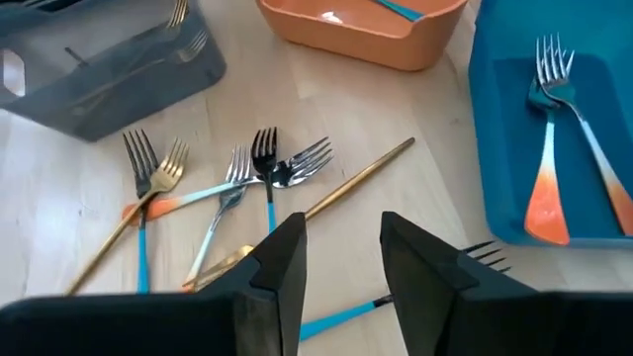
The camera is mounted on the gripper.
What depth does the camera see the orange handle located at x=551, y=162 at? Roughly is fine.
Answer: 20 cm
Is the long gold-coloured handle located at x=358, y=178 more than 50 cm from where the picture was taken? Yes or no?
Answer: no
In three-dimensional space, how far apart are the blue-handled fork located at x=267, y=188 and the orange handle located at x=551, y=162? Roughly is fine.
Answer: 20 cm
Along the optical axis, what's the offset from the blue-handled fork located at x=267, y=188 to point x=30, y=203? Roughly is fine.
Answer: 5 cm
